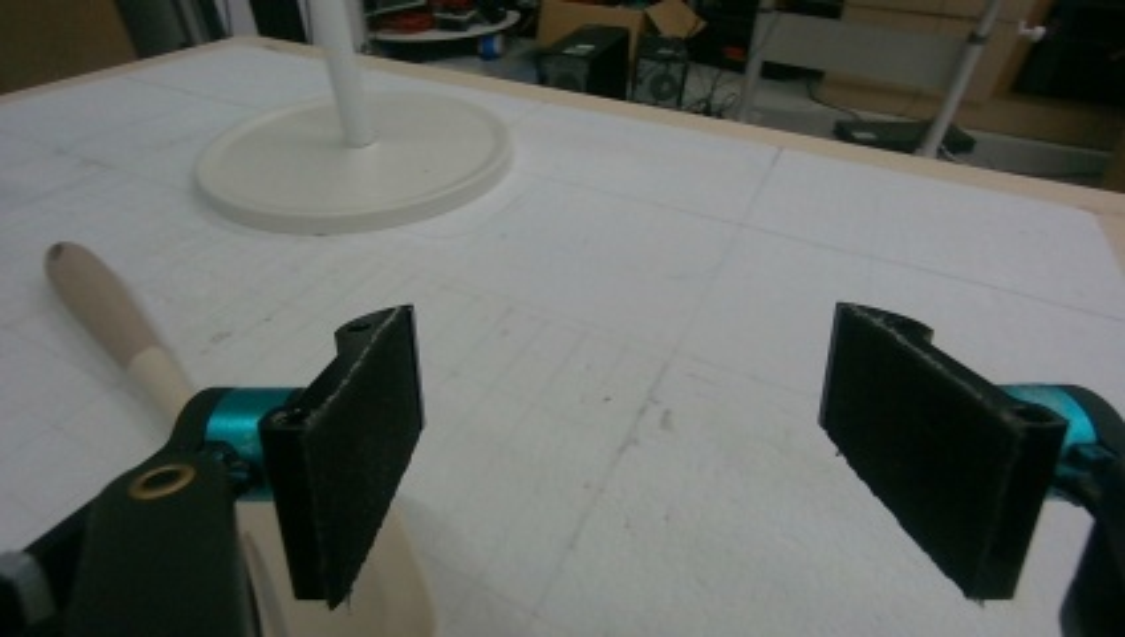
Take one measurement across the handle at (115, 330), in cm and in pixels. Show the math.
Physical span ≈ 2.1 cm
Edges: (102, 343), (140, 309)
Span in pixels = √((140 − 102)² + (343 − 309)²) = 51 px
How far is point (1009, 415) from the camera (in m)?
0.07
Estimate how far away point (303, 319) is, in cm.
26.7
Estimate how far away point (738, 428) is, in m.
0.22
